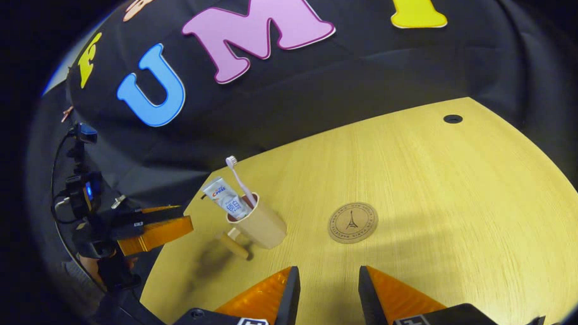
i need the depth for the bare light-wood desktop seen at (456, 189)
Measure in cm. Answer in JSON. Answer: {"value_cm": 25}
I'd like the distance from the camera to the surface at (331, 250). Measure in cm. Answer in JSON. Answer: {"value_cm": 29}
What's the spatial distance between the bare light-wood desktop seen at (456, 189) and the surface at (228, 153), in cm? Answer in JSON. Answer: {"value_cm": 75}
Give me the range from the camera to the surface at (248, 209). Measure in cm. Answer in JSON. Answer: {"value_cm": 37}
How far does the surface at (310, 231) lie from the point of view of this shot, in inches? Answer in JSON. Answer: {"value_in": 14}
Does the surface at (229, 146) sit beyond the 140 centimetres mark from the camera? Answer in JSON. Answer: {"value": false}
